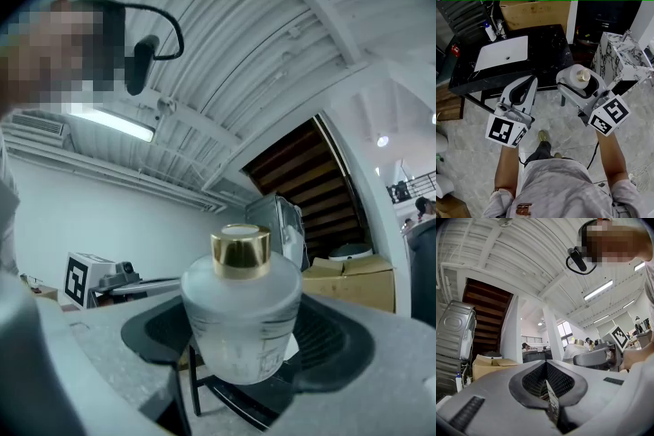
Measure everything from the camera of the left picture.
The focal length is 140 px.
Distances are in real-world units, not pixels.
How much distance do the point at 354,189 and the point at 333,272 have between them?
1.990m

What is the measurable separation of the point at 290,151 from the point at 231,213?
2.211 meters

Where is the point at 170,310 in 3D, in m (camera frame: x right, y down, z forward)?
(-0.026, 0.047, 0.062)

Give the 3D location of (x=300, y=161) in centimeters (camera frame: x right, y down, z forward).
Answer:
(112.7, -81.0, 161.8)

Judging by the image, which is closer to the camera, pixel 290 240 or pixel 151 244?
pixel 290 240

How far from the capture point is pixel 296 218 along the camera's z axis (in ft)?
4.724

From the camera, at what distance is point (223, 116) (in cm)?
153.0

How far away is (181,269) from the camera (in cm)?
243.5

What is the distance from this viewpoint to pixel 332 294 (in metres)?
0.482

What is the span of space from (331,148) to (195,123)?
6.005ft

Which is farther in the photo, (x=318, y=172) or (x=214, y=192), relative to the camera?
(x=214, y=192)

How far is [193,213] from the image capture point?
299.5cm

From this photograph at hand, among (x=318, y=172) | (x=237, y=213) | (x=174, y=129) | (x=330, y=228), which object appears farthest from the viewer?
(x=237, y=213)

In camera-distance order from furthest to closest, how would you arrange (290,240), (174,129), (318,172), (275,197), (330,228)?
(330,228)
(174,129)
(318,172)
(275,197)
(290,240)

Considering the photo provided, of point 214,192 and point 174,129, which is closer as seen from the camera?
point 174,129

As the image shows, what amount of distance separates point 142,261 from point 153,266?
21.4cm

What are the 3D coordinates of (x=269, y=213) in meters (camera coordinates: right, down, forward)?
(0.540, -0.050, 1.366)

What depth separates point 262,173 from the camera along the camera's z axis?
2.133 metres

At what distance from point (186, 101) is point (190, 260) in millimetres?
2510

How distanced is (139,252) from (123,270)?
236.3cm

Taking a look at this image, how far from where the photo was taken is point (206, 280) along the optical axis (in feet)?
0.199

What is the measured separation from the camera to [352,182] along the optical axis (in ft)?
5.334

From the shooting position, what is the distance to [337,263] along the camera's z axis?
2.760 ft
